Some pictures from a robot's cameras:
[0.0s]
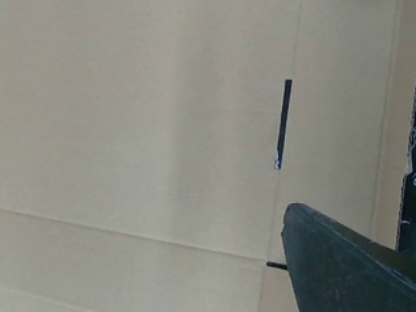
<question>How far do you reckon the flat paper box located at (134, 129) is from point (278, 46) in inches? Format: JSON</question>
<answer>{"answer_in": 4.6}</answer>
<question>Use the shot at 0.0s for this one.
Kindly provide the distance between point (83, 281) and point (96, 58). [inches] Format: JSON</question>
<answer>{"answer_in": 6.6}</answer>
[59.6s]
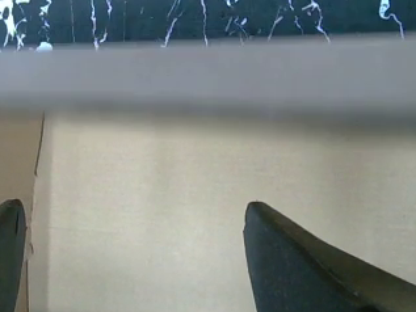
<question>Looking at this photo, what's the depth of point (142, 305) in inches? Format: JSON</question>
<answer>{"answer_in": 13.1}</answer>
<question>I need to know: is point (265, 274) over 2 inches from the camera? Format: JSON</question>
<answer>{"answer": true}</answer>
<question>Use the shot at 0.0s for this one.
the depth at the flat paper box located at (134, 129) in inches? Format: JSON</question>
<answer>{"answer_in": 14.7}</answer>
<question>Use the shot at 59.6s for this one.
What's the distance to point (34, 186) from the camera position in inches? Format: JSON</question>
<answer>{"answer_in": 13.8}</answer>
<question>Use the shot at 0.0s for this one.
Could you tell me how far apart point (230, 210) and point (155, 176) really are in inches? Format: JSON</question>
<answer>{"answer_in": 2.3}</answer>
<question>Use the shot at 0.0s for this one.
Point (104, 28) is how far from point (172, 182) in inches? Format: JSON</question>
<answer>{"answer_in": 5.2}</answer>
